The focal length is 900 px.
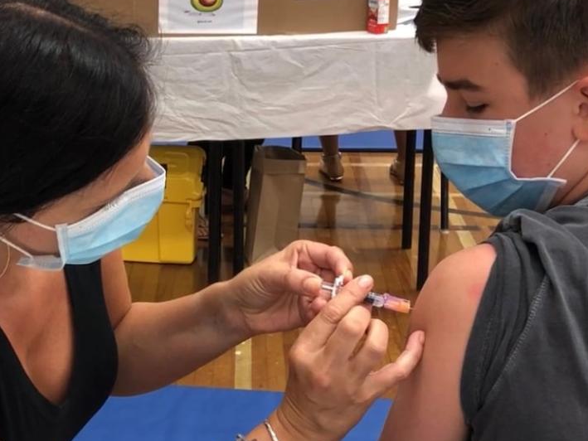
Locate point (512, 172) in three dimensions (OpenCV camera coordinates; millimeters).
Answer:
(282, -62, 1174)

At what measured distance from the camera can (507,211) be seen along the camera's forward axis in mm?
1275

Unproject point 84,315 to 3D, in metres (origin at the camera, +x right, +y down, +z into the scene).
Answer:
(-0.31, 0.14, 1.33)

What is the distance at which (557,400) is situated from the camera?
887 mm

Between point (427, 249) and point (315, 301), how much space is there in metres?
1.83

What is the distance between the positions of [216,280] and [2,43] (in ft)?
6.88

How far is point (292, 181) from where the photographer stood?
304cm

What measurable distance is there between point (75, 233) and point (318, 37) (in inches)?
66.7

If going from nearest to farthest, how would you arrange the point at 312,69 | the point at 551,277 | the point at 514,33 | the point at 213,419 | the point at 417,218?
the point at 551,277 < the point at 514,33 < the point at 213,419 < the point at 312,69 < the point at 417,218

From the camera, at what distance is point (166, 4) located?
2.63 meters

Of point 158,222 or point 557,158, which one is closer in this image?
point 557,158

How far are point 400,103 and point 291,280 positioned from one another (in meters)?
1.60

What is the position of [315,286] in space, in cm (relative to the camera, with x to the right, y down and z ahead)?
(3, 9, 124)

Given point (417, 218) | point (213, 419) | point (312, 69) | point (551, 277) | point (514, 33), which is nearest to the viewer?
point (551, 277)

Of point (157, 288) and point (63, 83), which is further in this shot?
point (157, 288)

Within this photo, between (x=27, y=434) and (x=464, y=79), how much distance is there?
0.74 meters

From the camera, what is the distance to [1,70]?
0.91 metres

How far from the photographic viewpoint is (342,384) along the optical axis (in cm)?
107

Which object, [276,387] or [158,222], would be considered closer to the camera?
[276,387]

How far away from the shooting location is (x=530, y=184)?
3.82 ft

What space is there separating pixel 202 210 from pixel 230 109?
75cm

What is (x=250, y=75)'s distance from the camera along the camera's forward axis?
8.81 feet

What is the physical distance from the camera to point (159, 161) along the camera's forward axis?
3.06m
